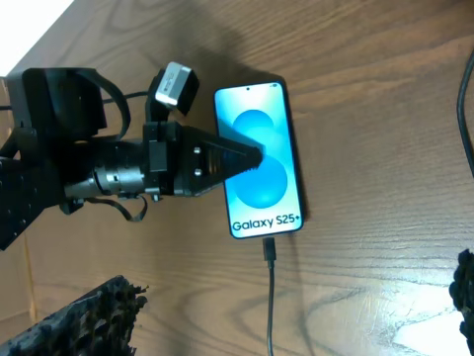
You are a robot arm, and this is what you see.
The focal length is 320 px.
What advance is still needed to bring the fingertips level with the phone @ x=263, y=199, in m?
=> 0.224 m.
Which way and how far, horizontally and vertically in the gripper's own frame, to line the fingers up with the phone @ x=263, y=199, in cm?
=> 2.1 cm to the left; 9.0 cm down.
